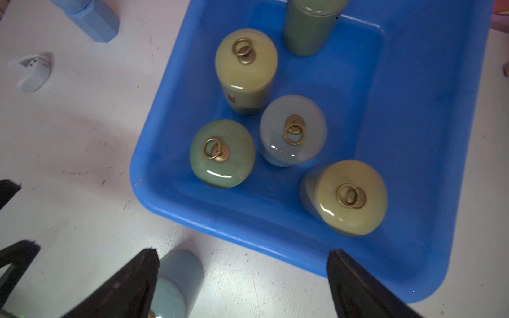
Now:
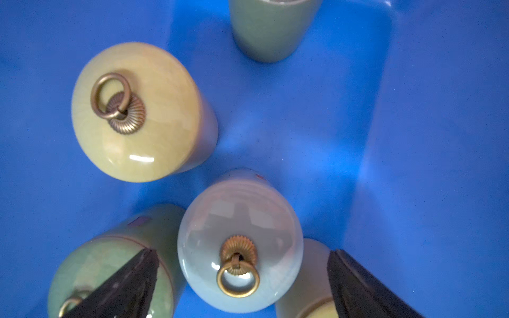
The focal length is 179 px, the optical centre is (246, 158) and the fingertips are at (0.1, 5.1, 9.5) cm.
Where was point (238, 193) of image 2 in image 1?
[295, 98]
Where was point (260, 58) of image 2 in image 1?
[298, 52]
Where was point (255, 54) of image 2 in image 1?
[296, 49]
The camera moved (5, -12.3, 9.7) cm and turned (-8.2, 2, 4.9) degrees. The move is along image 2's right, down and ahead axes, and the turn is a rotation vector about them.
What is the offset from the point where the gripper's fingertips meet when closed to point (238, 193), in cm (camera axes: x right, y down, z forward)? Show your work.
Same point in image 1: (295, 98)
Lens distortion: small
Corrected for the turn = (295, 98) rotated by (8.2, -2, -4.9) degrees = (284, 65)
Disparity in y = 65 - 193 = -128 px
Pixels from centre = 65 - 158 = -93 px
Depth = (focal length × move down - pixels from centre × move ahead) / disparity = (179 × (-12.3) - (-93) × 9.7) / (-128) = (-2201.7 - (-902.1)) / (-128) = -1299.6 / (-128) = 10.2 cm
Right of the camera ≈ -0.4 cm
Down from the camera ≈ 1.8 cm
From the fingertips = (right, down, depth) - fingertips = (-0.4, 1.8, 10.2) - (0.1, 5.1, 9.5) = (-0.5, -3.3, 0.7) cm
Would the fingertips close on that exact spot? no
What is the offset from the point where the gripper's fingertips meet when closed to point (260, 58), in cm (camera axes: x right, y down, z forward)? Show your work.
Same point in image 1: (298, 52)
Lens distortion: small, but non-square pixels can throw off triangulation
Estimated depth ≈ 18.7 cm
Right of the camera ≈ 1.5 cm
Down from the camera ≈ -9.8 cm
From the fingertips = (right, down, depth) - fingertips = (1.5, -9.8, 18.7) - (0.1, 5.1, 9.5) = (1.4, -14.9, 9.2) cm
Would the fingertips close on that exact spot? no
